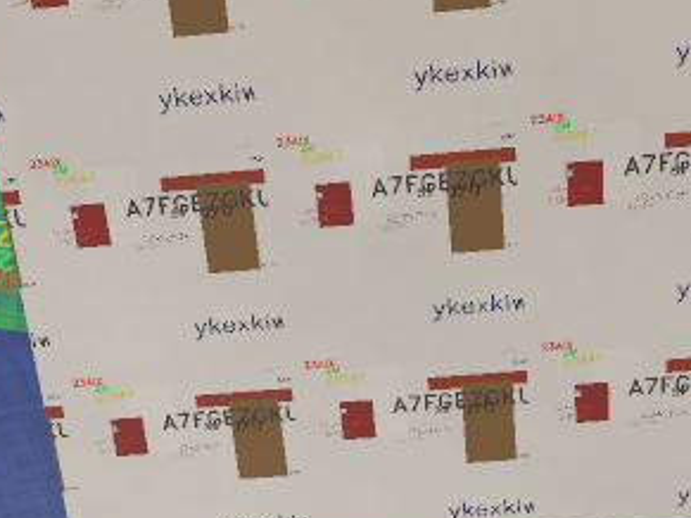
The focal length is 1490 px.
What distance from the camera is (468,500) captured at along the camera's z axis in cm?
42.4

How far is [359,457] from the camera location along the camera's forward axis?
419 mm

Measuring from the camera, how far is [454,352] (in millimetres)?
405

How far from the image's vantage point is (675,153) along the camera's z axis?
15.00 inches

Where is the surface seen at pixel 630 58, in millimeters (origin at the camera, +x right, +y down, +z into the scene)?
(70, -49, 371)

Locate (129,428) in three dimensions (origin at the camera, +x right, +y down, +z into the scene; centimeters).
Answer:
(-6.1, 4.8, 41.6)

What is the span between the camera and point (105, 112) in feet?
1.24

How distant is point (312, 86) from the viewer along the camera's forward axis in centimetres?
37.5

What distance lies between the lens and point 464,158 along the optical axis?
0.38 meters

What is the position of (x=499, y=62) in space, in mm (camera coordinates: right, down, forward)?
(38, -48, 372)

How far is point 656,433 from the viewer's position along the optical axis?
0.41 m

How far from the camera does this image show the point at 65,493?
1.396ft
